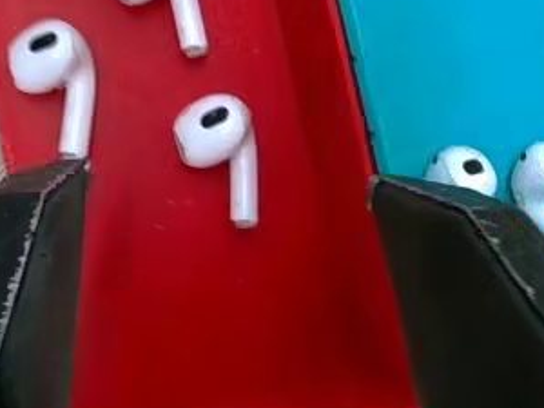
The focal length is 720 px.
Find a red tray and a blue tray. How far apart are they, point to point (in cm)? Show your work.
Red tray: at (236, 352), depth ≈ 17.1 cm
Blue tray: at (457, 35), depth ≈ 18.8 cm
Offset in the image plane ≈ 9.9 cm
Depth offset = 18.8 - 17.1 = 1.7 cm
Straight-line distance = sqrt(offset in the image plane^2 + depth offset^2) = sqrt(9.9^2 + 1.7^2) = 10.0 cm
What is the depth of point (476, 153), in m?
0.18
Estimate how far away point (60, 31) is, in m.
0.16
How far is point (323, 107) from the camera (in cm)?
16.8
